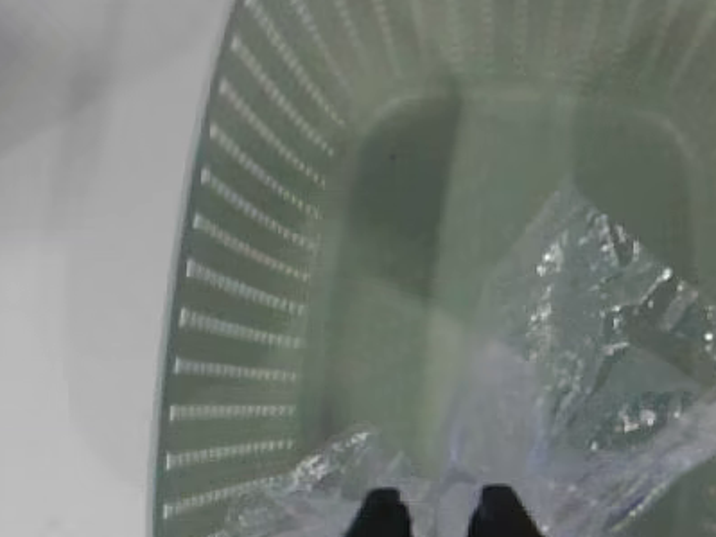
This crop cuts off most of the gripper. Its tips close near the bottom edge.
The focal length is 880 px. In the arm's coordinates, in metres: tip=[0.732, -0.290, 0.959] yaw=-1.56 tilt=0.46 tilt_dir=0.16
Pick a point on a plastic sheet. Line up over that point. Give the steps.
Plastic sheet: pixel (637, 363)
Where the gripper would land: (463, 424)
Gap right in the image ≈ 0.055 m
Gap up in the image ≈ 0.019 m
Image right, in the arm's axes = (cos(yaw), sin(yaw)) = (cos(-1.56), sin(-1.56)) = (0.011, -1.000)
Image up, in the arm's axes = (-sin(yaw), cos(yaw)) = (1.000, 0.011)
Move = gap right · image right + gap up · image up = 0.055 · (0.011, -1.000) + 0.019 · (1.000, 0.011) = (0.020, -0.055) m
Goal = tip + move = (0.732, -0.290) + (0.020, -0.055) = (0.752, -0.345) m
Length of the move = √(0.020² + (-0.055)²) = 0.059 m
Lined up before moving (within 0.02 m)? 0.059 ≥ 0.02, so no
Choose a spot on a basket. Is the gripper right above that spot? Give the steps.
Basket: pixel (225, 291)
Where the gripper would land: (463, 424)
Gap right in the image ≈ -0.063 m
Gap up in the image ≈ 0.040 m
Image right, in the arm's axes = (cos(yaw), sin(yaw)) = (cos(-1.56), sin(-1.56)) = (0.011, -1.000)
Image up, in the arm's axes = (-sin(yaw), cos(yaw)) = (1.000, 0.011)
Move = gap right · image right + gap up · image up = -0.063 · (0.011, -1.000) + 0.040 · (1.000, 0.011) = (0.039, 0.063) m
Goal = tip + move = (0.732, -0.290) + (0.039, 0.063) = (0.771, -0.227) m
Length of the move = √(0.039² + 0.063²) = 0.074 m
Lined up (within 0.02 m)? 0.074 ≥ 0.02, so no
